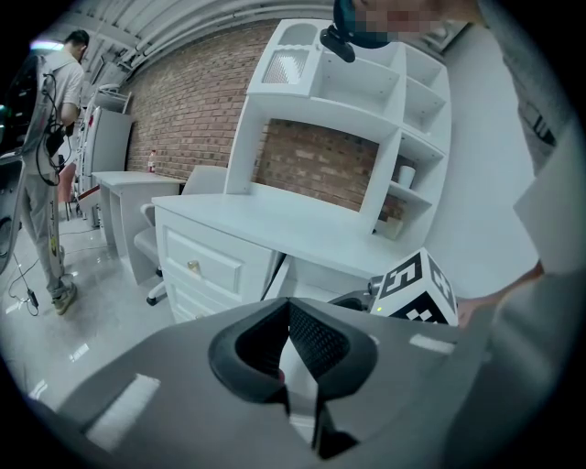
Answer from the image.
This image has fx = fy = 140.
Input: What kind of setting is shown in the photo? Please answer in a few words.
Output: An indoor room with furniture
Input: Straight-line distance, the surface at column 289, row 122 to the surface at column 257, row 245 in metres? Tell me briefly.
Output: That's roughly 0.891 m.
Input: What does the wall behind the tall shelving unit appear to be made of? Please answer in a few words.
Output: Brick
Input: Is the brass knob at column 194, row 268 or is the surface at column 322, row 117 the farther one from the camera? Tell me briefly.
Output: The more distant is the surface at column 322, row 117.
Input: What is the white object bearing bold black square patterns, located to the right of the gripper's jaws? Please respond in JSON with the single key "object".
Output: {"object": "cube with printed markers"}
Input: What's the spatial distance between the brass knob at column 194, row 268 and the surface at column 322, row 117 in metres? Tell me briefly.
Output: Around 0.845 m.
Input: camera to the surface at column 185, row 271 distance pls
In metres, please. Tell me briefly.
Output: I'd say 0.337 m.
